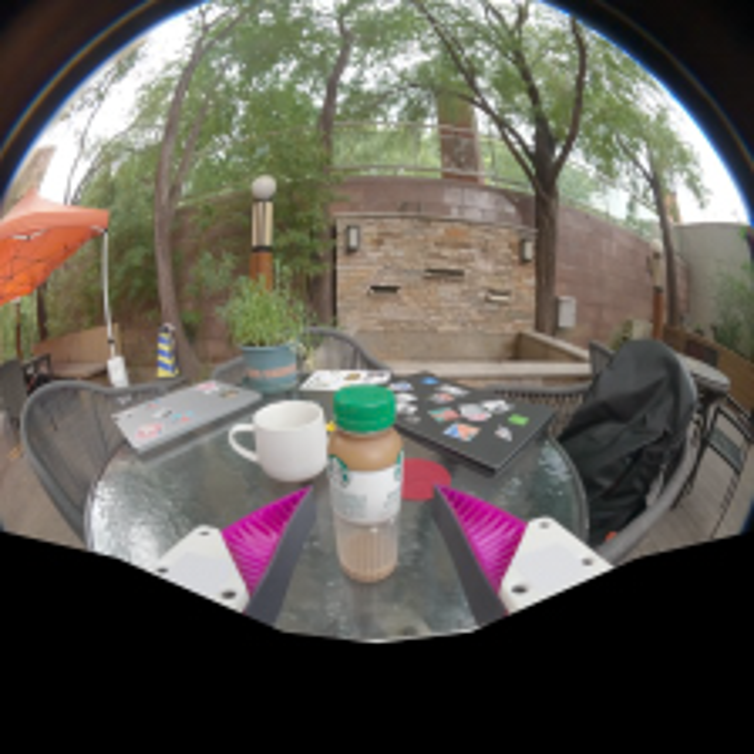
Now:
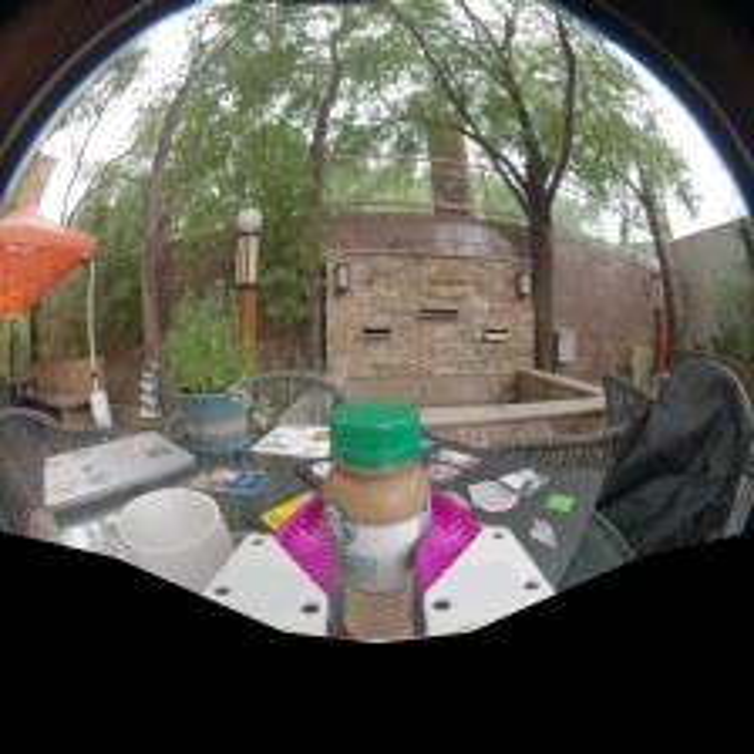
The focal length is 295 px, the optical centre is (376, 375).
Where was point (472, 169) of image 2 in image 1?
[481, 139]
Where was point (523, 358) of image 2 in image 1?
[524, 320]
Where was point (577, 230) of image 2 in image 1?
[584, 202]
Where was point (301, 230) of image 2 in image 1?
[314, 195]
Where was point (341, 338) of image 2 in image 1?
[351, 295]
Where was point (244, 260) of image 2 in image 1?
[259, 224]
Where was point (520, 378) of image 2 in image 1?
[520, 339]
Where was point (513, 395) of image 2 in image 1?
[511, 354]
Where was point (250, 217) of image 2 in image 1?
[264, 183]
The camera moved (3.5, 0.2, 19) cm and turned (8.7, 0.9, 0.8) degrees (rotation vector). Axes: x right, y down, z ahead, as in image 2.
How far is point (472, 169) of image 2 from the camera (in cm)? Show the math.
In image 1: (481, 139)
Lens distortion: too large to triangulate
Estimated depth: about 312.8 cm
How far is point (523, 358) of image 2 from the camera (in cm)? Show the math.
In image 1: (524, 320)
Lens distortion: too large to triangulate
Estimated depth: about 327.1 cm
